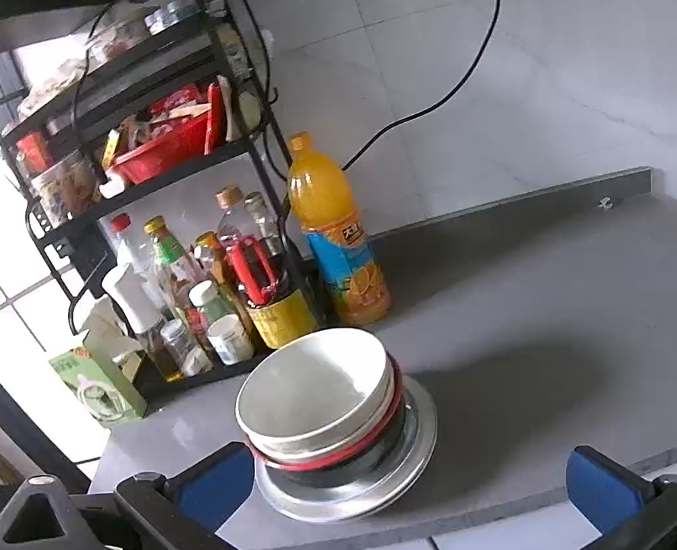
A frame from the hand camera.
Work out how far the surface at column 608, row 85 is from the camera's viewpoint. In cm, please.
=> 66.3cm
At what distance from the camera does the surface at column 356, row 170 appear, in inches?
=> 30.3in
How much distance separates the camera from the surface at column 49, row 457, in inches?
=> 47.3in
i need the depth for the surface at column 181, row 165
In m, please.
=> 0.580m
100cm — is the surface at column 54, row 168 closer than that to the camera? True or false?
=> True
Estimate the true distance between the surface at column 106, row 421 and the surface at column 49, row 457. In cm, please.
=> 75.0cm
